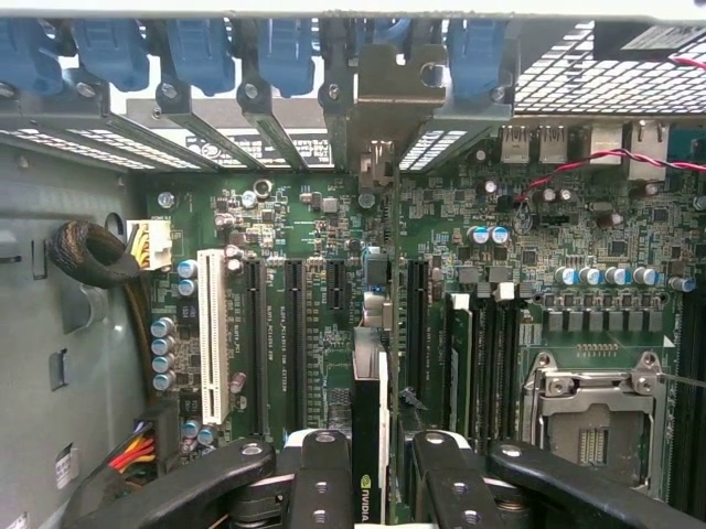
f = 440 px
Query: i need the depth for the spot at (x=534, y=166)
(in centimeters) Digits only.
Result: 21.3
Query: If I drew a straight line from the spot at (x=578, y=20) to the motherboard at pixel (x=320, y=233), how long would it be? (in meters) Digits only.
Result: 0.161
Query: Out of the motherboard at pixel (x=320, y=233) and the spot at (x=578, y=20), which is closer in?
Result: spot at (x=578, y=20)
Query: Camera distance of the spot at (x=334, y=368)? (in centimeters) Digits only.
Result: 22.5
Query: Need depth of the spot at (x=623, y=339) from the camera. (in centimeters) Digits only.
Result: 22.5
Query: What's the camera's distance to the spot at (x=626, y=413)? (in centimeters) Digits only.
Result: 22.7
